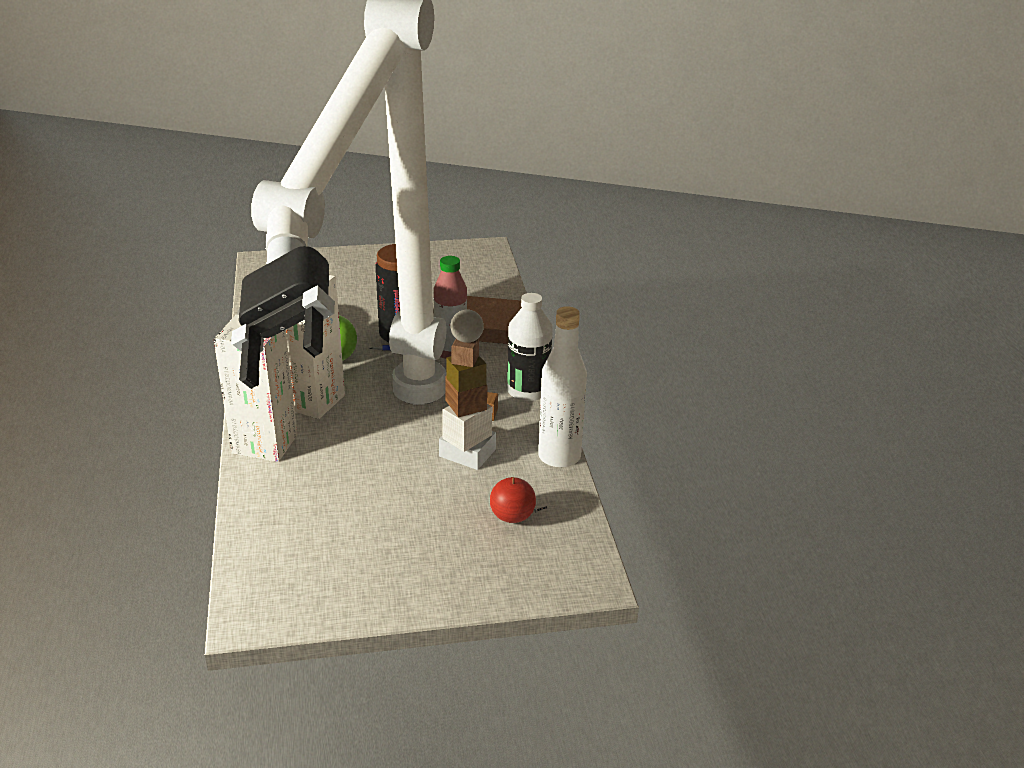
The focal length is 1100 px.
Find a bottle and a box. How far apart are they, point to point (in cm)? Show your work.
Bottle: pixel (563, 395), depth ≈ 144.5 cm
Box: pixel (261, 406), depth ≈ 146.0 cm
Gap across the image ≈ 40.2 cm
Depth gap = 146.0 − 144.5 = 1.5 cm
Straight-line distance = √(gap across the image² + depth gap²) = √(40.2² + 1.5²) = 40.2 cm
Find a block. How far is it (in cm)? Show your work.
Position in the image: (466, 428)
Edges: (443, 429), (491, 427)
Apparent size = √((491 − 443)² + (429 − 427)²) = 48 px
Physical size ≈ 6.6 cm
Distance = focal length × physical size ÷ apparent size = 1100 × 6.6 ÷ 48 = 151.2 cm
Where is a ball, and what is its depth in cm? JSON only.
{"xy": [467, 326], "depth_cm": 139.5}
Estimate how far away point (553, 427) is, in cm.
147.8
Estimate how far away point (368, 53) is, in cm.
129.5
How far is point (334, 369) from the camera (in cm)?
159.4
